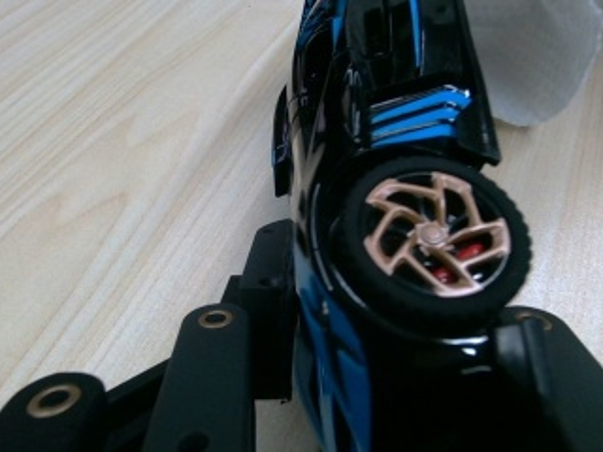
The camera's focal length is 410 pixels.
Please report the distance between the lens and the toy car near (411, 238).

66 mm

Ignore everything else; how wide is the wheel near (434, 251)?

30 mm

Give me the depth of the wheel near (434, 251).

65 mm

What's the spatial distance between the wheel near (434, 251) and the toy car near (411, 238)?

4 mm

